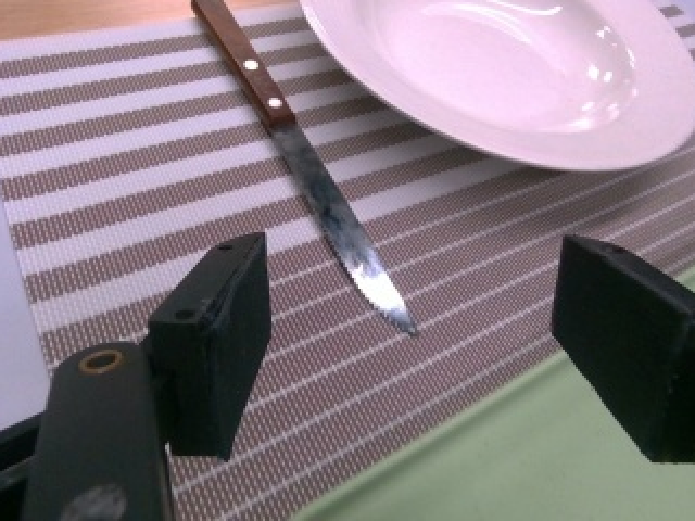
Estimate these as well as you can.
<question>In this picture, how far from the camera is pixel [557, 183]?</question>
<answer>around 229 millimetres</answer>
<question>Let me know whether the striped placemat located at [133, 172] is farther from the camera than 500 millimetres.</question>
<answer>no</answer>
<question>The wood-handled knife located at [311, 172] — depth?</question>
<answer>around 202 millimetres</answer>
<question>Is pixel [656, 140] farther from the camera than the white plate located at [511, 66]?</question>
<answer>no</answer>
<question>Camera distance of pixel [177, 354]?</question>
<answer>around 72 millimetres</answer>
